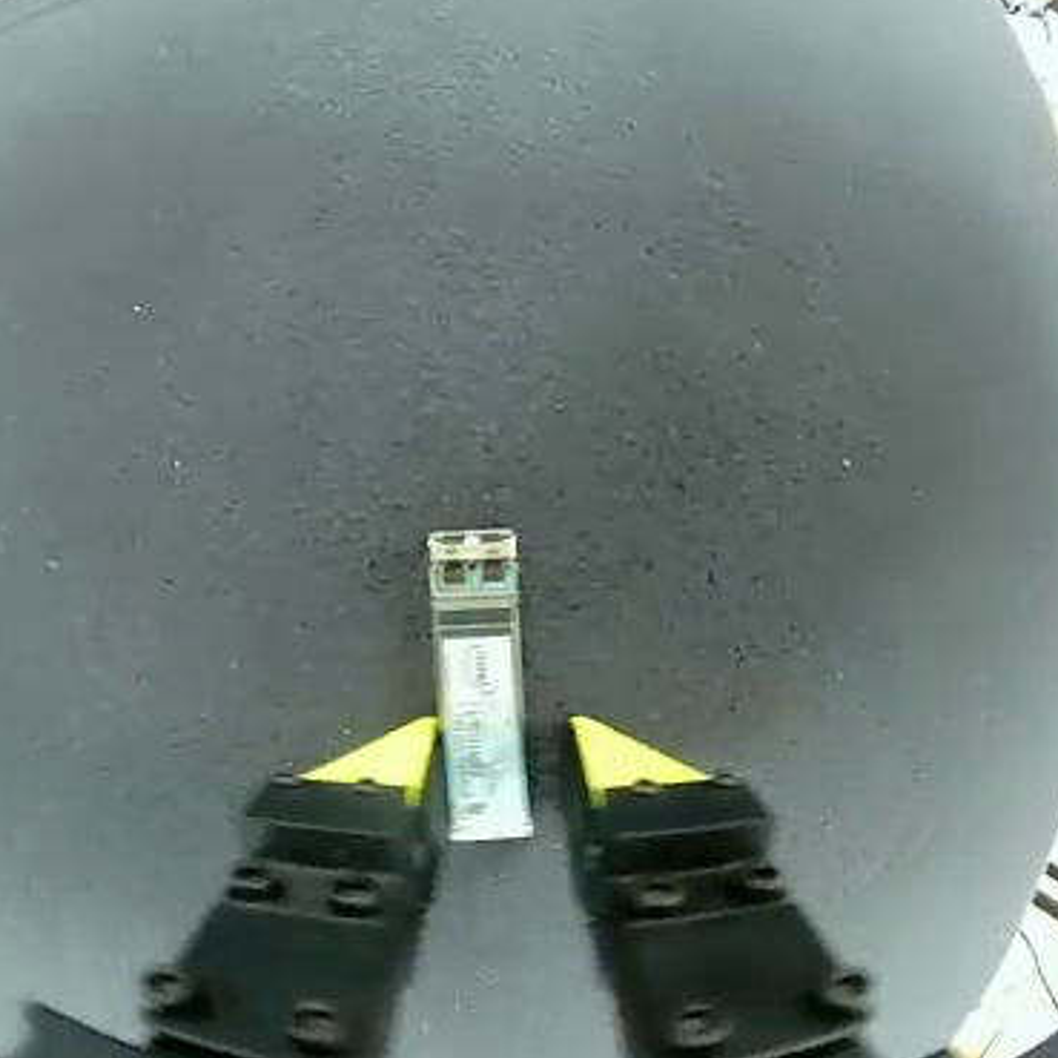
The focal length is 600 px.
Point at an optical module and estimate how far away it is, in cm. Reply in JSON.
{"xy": [483, 686], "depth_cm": 9.9}
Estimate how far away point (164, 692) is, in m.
0.100
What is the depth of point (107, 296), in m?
0.103
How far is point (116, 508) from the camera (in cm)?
10.1
